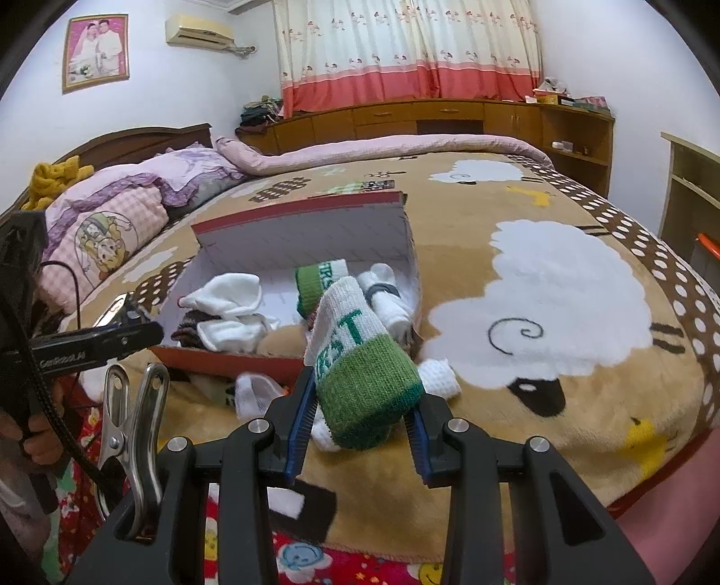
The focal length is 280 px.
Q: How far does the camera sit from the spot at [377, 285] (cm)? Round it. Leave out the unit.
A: 24
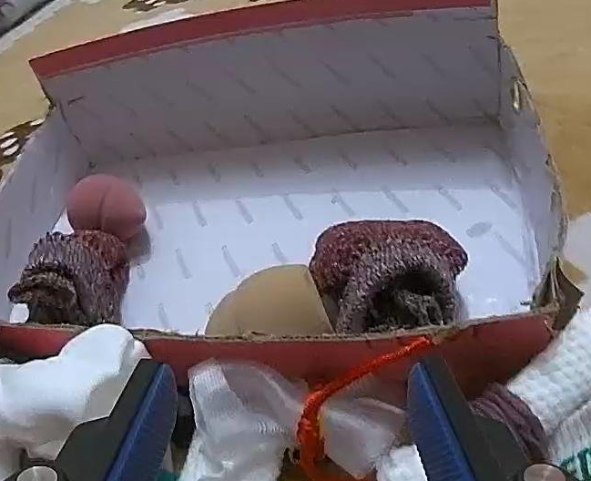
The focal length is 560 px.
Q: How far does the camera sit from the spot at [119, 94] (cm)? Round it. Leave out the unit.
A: 32
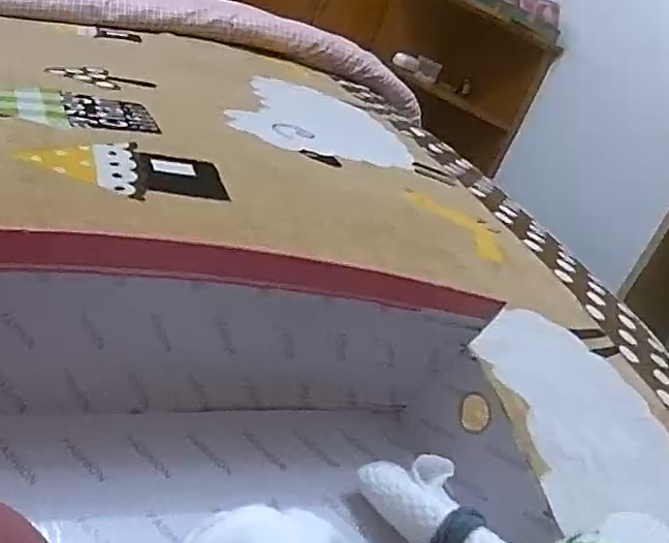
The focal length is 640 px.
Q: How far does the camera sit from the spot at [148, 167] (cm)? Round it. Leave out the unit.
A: 51
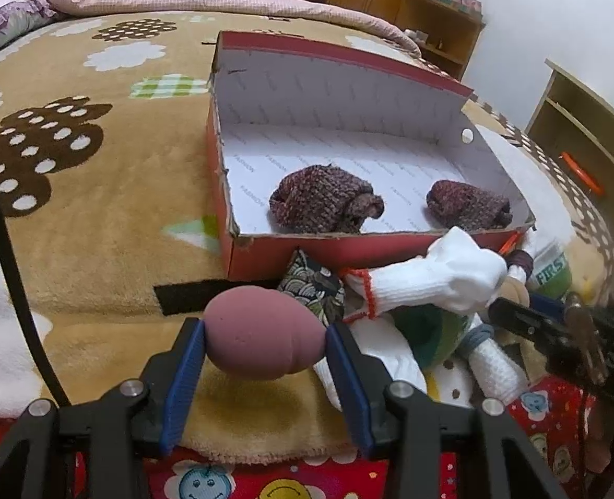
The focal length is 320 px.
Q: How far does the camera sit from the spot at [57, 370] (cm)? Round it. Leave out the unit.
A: 12
